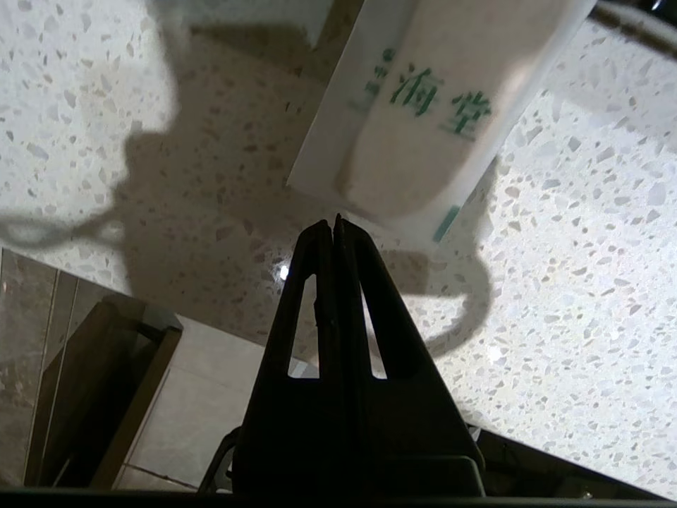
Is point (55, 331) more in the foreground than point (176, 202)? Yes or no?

No.

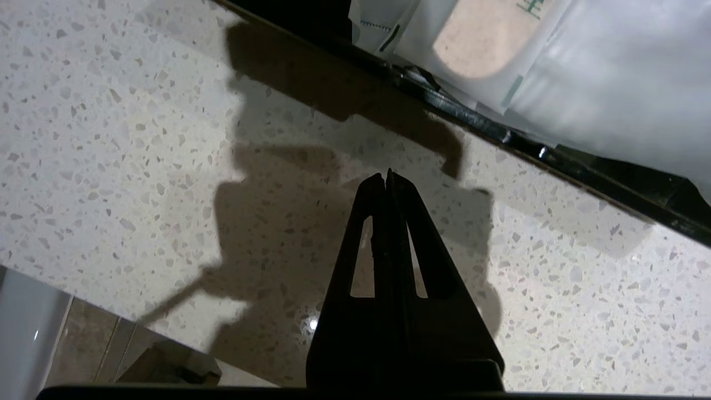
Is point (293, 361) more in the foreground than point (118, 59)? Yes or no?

No.

